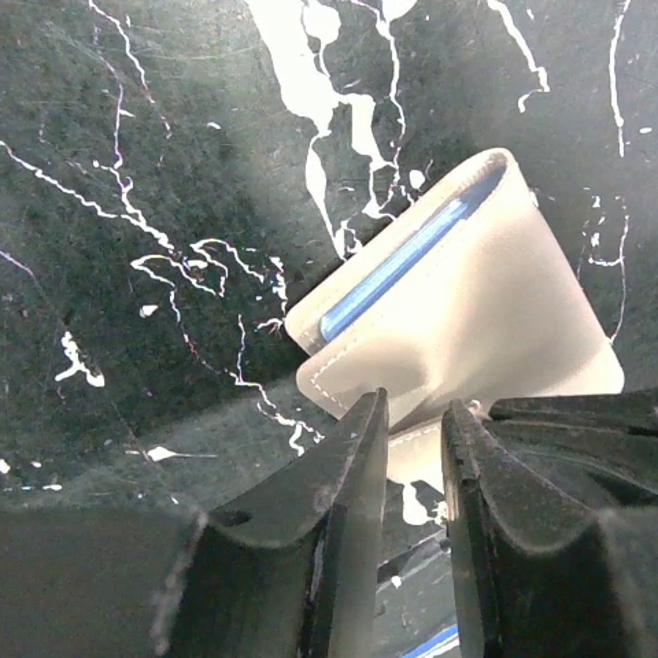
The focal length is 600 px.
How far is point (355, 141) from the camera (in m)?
0.139
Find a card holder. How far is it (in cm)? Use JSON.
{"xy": [480, 329], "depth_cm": 15.4}
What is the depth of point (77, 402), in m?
0.138
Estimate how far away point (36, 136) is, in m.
0.109
